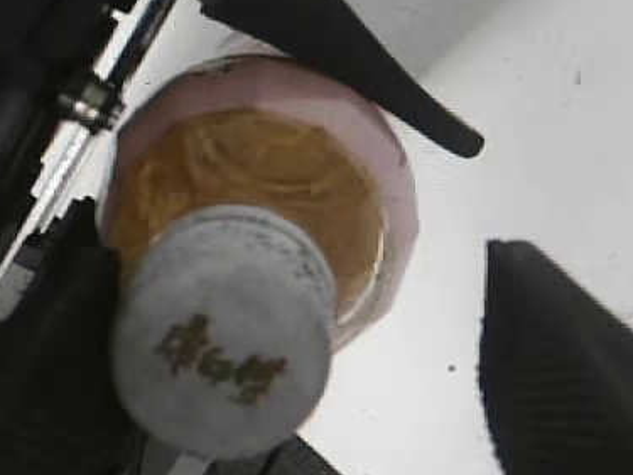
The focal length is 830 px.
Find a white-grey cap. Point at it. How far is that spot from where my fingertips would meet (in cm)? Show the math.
Where the fingertips would meet: at (306, 308), depth: about 12.1 cm
White-grey cap: at (221, 347), depth: about 10.4 cm
Forward = object depth - fingertip depth = 10.4 - 12.1 = -1.7 cm
Right of the fingertips: about -1.1 cm
Down from the fingertips: about 0.1 cm
Total distance = sqrt(forward^2 + right^2 + down^2) = sqrt((-1.7)^2 + (-1.1)^2 + 0.1^2) = 2.0 cm
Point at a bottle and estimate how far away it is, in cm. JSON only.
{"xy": [260, 223], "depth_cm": 11.0}
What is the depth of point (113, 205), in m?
0.147
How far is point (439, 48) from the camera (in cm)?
31.0
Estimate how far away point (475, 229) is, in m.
0.322
